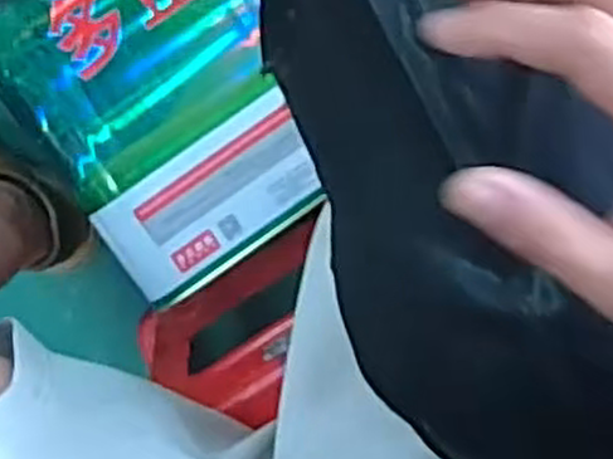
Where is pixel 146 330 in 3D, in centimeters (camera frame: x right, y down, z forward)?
(-15.6, 9.7, 94.4)

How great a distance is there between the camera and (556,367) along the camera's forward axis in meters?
0.441

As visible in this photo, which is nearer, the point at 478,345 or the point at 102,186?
the point at 478,345

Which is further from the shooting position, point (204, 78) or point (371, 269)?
point (204, 78)

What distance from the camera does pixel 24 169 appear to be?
87.7 cm

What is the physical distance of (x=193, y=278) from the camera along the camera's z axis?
2.378 ft

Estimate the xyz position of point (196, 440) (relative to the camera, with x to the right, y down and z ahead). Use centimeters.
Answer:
(-6.3, 12.1, 56.0)

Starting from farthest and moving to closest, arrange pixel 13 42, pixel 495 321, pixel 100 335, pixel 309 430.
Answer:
pixel 100 335, pixel 13 42, pixel 309 430, pixel 495 321

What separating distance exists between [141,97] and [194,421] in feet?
0.817

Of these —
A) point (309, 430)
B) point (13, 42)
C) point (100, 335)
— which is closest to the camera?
point (309, 430)

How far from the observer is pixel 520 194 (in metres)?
0.282

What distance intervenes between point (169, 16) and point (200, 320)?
0.280 m

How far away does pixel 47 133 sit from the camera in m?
0.706

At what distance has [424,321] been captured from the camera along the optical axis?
1.503 feet

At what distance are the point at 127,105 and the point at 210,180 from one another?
0.083 m

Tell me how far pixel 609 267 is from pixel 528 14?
0.259 ft

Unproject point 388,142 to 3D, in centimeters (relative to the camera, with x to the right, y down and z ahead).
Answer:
(3.6, -3.9, 42.2)

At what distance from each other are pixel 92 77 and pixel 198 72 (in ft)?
0.253

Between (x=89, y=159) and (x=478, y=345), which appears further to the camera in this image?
(x=89, y=159)

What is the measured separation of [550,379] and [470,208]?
0.188 m

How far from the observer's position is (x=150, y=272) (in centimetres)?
72.3

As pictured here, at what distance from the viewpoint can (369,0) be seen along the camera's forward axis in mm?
381

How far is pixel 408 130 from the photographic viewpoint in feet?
1.349
